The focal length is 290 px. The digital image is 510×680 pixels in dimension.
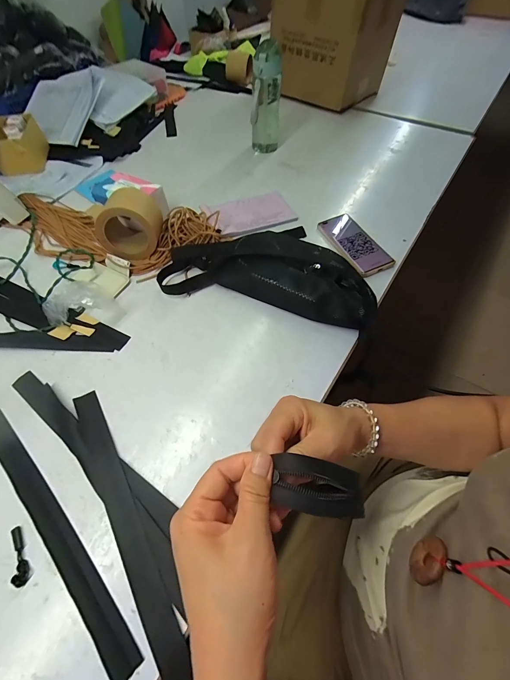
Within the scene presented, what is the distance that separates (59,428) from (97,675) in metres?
0.256

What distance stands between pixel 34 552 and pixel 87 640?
106 millimetres

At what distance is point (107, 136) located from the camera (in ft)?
2.538

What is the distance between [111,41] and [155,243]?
84.62 inches

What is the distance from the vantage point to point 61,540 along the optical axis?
1.088 ft

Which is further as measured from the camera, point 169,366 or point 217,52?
point 217,52

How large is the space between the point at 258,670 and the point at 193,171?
923 mm

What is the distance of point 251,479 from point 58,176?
880mm

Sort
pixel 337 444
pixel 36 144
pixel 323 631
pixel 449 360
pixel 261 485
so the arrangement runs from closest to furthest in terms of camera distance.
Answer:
pixel 261 485 < pixel 337 444 < pixel 323 631 < pixel 36 144 < pixel 449 360

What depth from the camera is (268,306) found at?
509mm

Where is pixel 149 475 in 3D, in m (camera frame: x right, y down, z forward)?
(-0.134, 0.170, 0.367)

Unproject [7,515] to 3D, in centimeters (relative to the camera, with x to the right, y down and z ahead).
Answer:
(-29.3, 20.6, 34.1)

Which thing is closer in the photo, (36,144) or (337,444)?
(337,444)

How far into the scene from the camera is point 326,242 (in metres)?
0.588

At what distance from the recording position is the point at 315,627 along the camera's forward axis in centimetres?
37.0

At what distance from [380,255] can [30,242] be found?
0.703 m

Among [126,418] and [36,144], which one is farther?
[36,144]

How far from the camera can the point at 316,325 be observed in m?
0.486

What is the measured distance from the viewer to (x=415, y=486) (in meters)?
0.369

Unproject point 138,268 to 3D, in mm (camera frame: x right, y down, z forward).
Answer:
(-218, -134, 532)

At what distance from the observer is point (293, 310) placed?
0.485m

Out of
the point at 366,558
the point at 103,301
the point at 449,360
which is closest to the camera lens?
the point at 366,558

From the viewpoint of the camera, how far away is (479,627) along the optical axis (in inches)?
7.27
